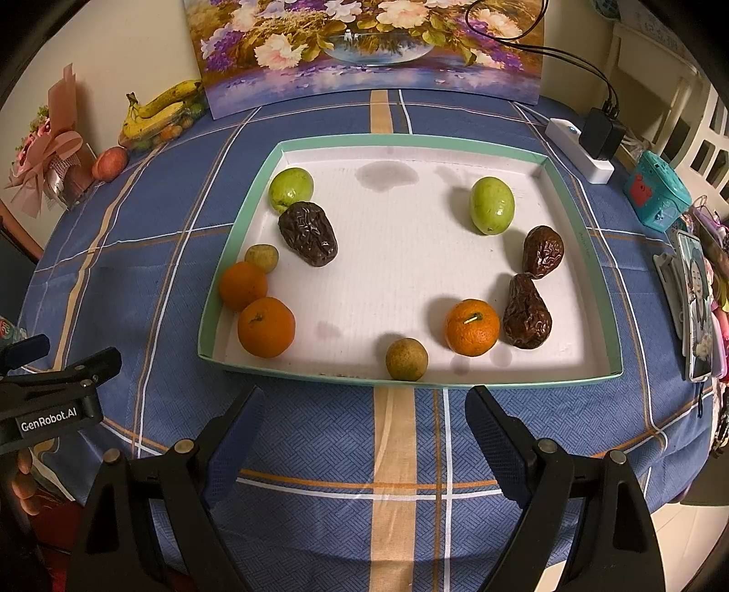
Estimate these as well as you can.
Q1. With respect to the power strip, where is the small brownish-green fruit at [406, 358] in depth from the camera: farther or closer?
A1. closer

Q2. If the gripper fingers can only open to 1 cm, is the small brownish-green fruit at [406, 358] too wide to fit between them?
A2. yes

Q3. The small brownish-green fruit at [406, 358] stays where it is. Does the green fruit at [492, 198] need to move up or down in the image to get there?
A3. down

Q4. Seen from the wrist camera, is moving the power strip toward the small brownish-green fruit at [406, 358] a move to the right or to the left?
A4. left

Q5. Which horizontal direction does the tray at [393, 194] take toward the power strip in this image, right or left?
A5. right

